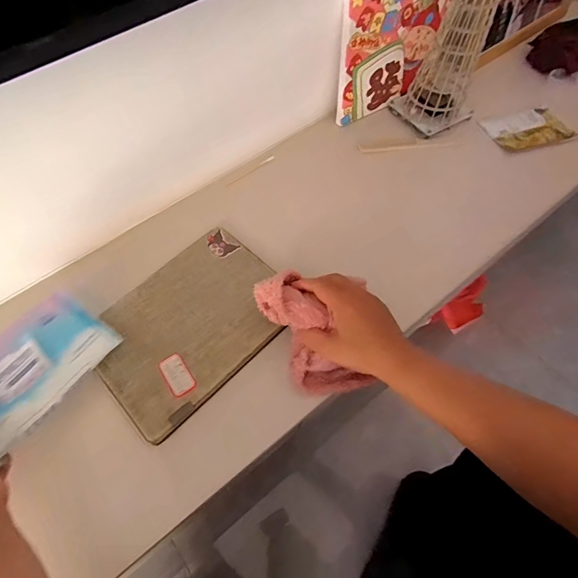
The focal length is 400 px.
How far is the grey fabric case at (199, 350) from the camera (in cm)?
46.9
